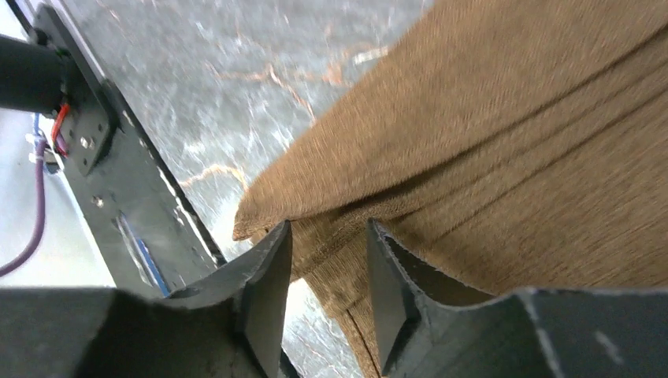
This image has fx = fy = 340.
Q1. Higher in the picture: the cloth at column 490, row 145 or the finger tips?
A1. The cloth at column 490, row 145.

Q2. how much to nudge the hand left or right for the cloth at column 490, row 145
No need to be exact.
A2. Right 62 mm.

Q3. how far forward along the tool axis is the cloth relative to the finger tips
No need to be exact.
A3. 13 mm.

